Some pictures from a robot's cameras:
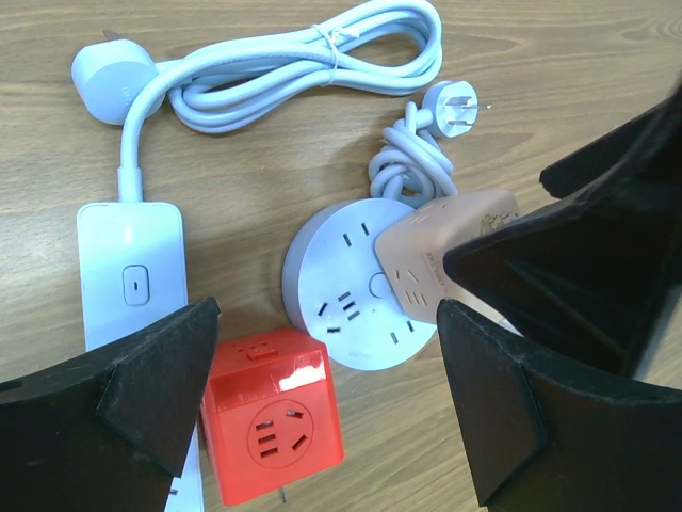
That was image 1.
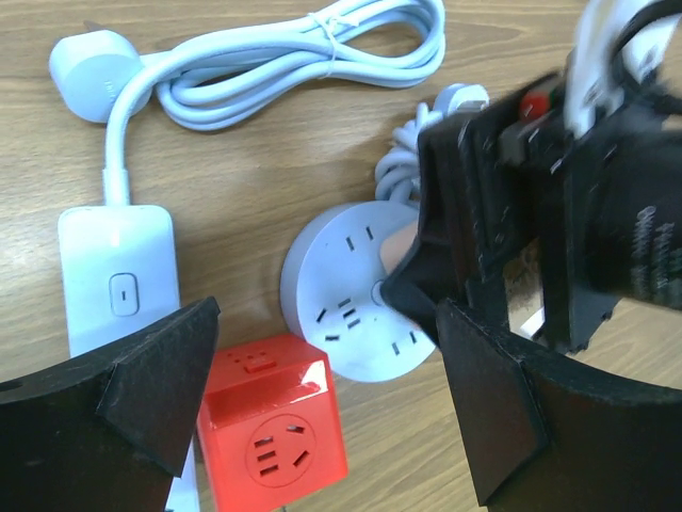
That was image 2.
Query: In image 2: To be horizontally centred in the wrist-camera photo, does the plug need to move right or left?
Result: right
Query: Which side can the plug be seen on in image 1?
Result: left
